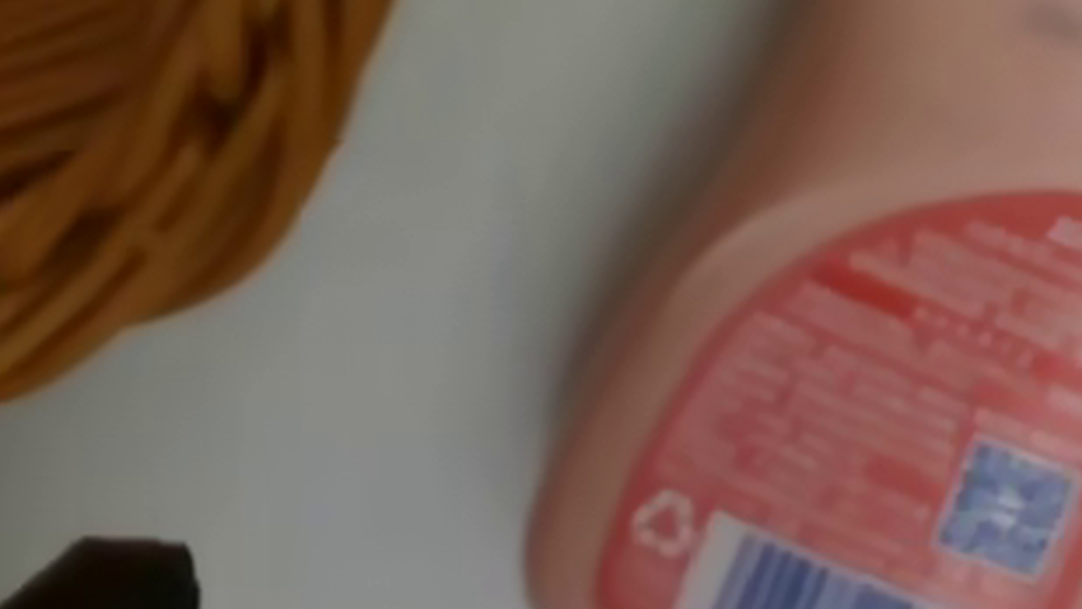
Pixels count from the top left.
Which side edge of the image is the small pink bottle at (978, 299) close to, right or left?
right

If I add a logo on one half, which half makes it overlap the small pink bottle at (978, 299), left or right?
right

